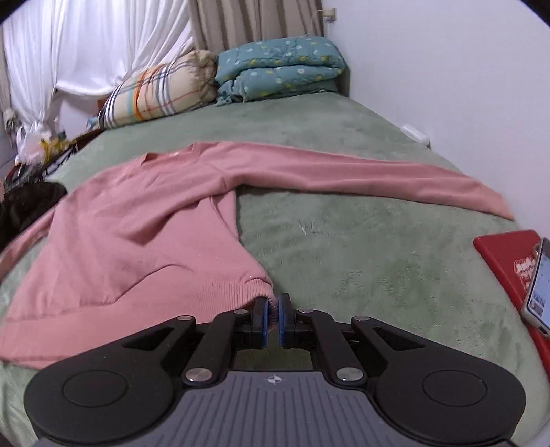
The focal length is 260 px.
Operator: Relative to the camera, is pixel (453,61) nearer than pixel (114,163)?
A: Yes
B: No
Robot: A
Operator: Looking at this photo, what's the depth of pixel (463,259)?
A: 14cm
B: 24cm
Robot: B
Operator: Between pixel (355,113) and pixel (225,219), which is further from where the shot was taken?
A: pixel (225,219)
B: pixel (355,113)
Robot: B
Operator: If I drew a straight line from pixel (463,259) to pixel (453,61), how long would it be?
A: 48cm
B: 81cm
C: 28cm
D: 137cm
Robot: A
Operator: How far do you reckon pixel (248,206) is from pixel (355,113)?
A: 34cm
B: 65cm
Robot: B
